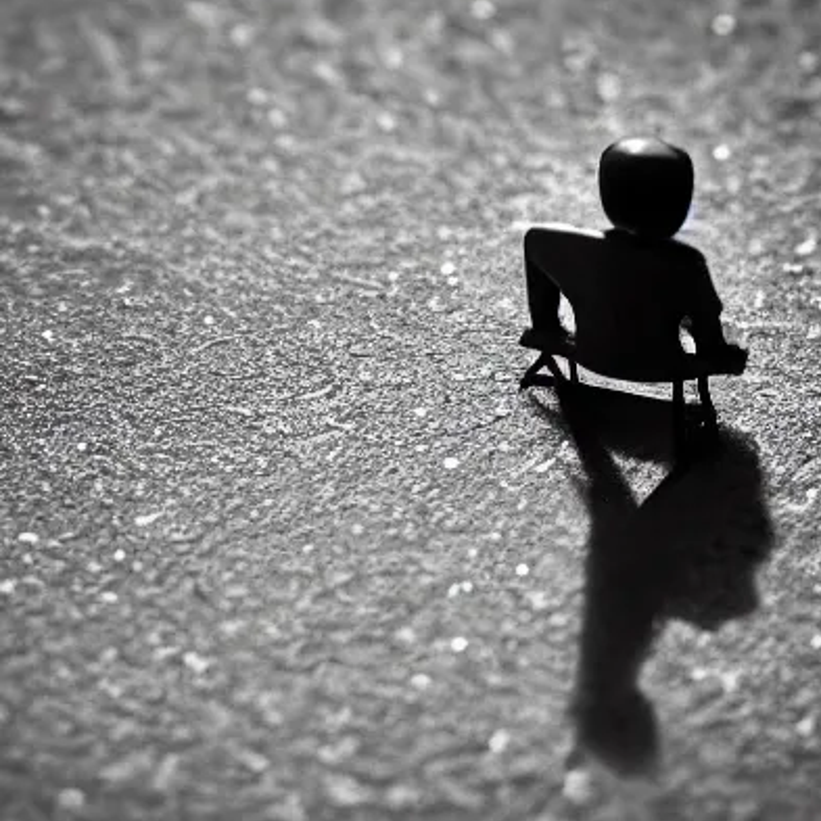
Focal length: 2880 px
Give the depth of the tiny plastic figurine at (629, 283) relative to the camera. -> Estimated at 27.3 centimeters.
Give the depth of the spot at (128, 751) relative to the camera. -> Approximately 25.3 centimeters.
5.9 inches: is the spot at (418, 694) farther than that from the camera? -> yes
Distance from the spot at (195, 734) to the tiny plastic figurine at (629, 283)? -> Looks like 5.9 centimeters.
